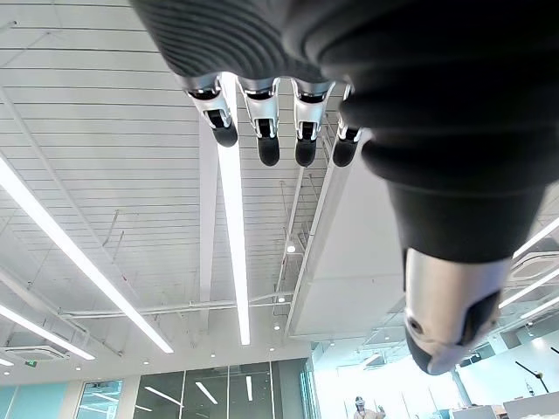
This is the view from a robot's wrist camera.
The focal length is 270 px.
Question: i need the depth for the spot at pixel (x=139, y=211)
[A] 8.40 m
[B] 2.79 m
[C] 4.03 m
[D] 5.82 m
Answer: B

Question: Depth to the spot at pixel (x=175, y=48), please.
[A] 0.08 m
[B] 0.13 m
Answer: A

Question: Compare the depth of the spot at pixel (x=91, y=55) and the spot at pixel (x=418, y=291); which is closer to the camera?
[A] the spot at pixel (x=418, y=291)
[B] the spot at pixel (x=91, y=55)
Answer: A

Question: So how far is the spot at pixel (x=139, y=211) from the spot at pixel (x=175, y=48)?
[A] 5.04 m
[B] 8.26 m
[C] 3.07 m
Answer: C

Question: Say the depth of the spot at pixel (x=115, y=177).
[A] 1.22 m
[B] 0.85 m
[C] 1.75 m
[D] 2.50 m
Answer: D

Question: How far into the scene is the spot at pixel (x=72, y=92), counting from the camera?
[A] 1.99 m
[B] 1.08 m
[C] 3.67 m
Answer: A

Question: the depth at the spot at pixel (x=269, y=37)?
[A] 0.04 m
[B] 0.07 m
Answer: B

Question: Calculate the distance from the spot at pixel (x=72, y=92) to the spot at pixel (x=418, y=291).
[A] 1.85 m
[B] 3.84 m
[C] 2.66 m
Answer: C

